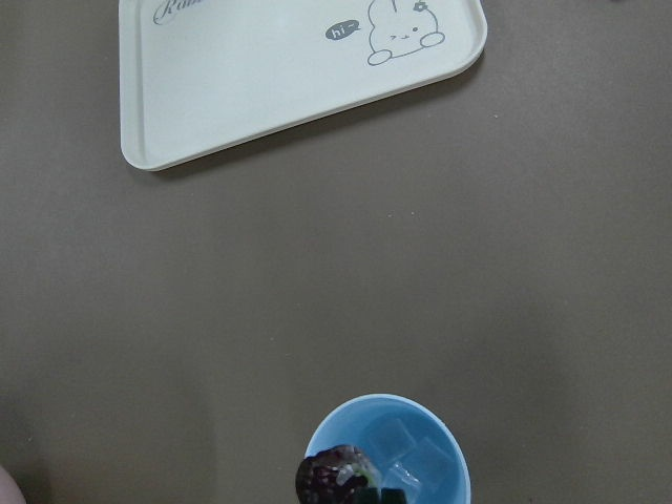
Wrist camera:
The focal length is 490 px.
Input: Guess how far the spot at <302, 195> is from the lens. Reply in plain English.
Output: From the viewpoint of this photo, the spot at <302, 195> is 36.3 centimetres away.
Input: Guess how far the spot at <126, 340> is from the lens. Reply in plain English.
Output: From the viewpoint of this photo, the spot at <126, 340> is 37.2 centimetres away.
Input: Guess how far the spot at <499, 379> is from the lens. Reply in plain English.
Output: From the viewpoint of this photo, the spot at <499, 379> is 29.0 centimetres away.
